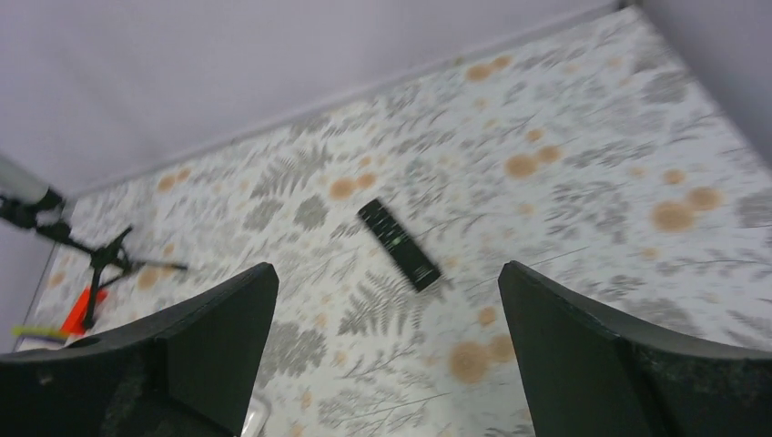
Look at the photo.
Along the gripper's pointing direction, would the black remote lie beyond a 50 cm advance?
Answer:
No.
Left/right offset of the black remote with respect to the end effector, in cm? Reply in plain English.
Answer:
Maybe 3.4 cm to the right.
